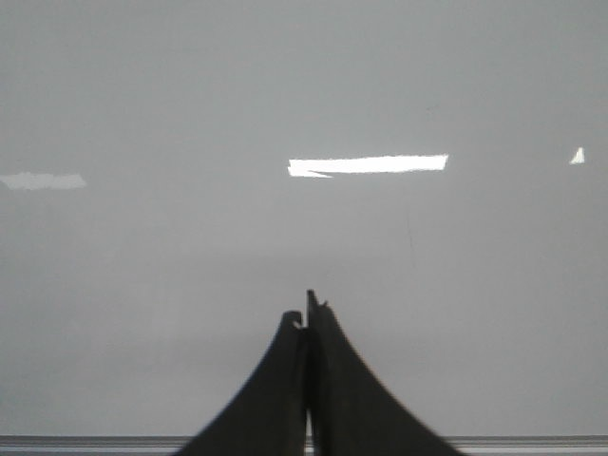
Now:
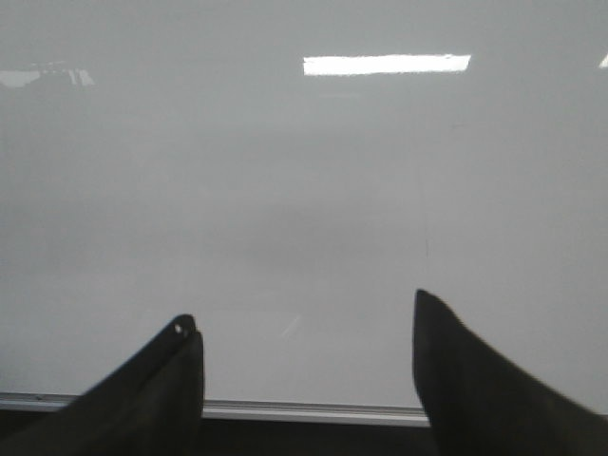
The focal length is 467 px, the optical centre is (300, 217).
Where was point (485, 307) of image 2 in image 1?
[479, 307]
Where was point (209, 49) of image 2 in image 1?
[178, 40]
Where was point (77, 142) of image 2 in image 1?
[37, 138]
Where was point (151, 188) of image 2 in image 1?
[112, 184]
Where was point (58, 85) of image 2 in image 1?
[24, 80]
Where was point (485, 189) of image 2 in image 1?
[465, 173]
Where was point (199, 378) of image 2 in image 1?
on the gripper
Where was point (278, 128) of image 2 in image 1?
[248, 116]
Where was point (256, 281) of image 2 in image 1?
[225, 286]
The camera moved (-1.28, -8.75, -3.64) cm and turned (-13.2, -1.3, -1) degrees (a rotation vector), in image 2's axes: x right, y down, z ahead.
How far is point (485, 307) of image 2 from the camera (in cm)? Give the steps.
Same point in image 1: (479, 307)
Lens distortion: small
Without the rotation = (479, 307) rotated by (13.2, 1.3, 1) degrees = (487, 202)
Parallax in y = 202 - 307 = -105 px
Pixels from centre = 202 - 217 = -15 px
Depth = (focal length * move down - pixels from centre * move ahead) / parallax = (467 * (-8.75) - (-15) * (-3.64)) / (-105) = (-4086.25 - 54.6) / (-105) = -4140.85 / (-105) = 39.4 cm
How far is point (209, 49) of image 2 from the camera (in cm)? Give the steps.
Same point in image 1: (178, 40)
Lens distortion: small
Without the rotation = (178, 40) rotated by (13.2, 1.3, 1) degrees = (179, -98)
Parallax in y = -98 - 49 = -147 px
Pixels from centre = -98 - 217 = -315 px
Depth = (focal length * move down - pixels from centre * move ahead) / parallax = (467 * (-8.75) - (-315) * (-3.64)) / (-147) = (-4086.25 - 1146.6) / (-147) = -5232.85 / (-147) = 35.6 cm
